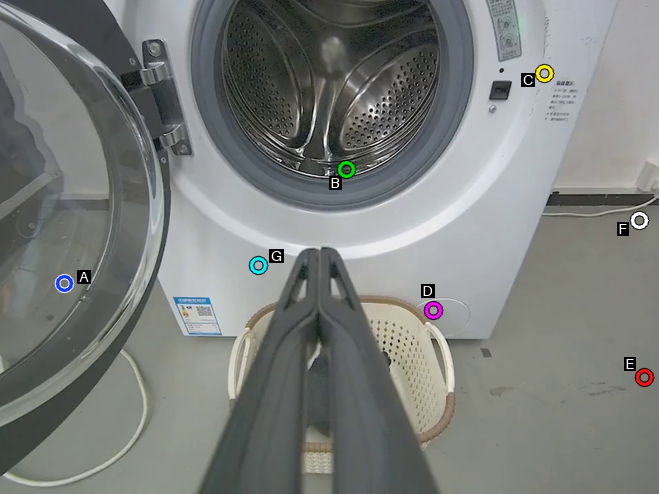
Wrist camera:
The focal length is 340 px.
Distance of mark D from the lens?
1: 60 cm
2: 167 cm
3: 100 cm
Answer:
1
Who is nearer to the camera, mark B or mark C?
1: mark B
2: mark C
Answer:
2
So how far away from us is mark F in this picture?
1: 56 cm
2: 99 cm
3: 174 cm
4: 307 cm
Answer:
2
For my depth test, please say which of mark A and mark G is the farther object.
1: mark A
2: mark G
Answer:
2
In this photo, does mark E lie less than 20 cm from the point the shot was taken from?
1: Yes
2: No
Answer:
2
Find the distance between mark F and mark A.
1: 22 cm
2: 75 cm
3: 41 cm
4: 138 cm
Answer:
4
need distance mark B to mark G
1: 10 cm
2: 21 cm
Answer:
2
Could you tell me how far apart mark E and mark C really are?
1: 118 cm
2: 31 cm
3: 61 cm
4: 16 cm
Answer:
3
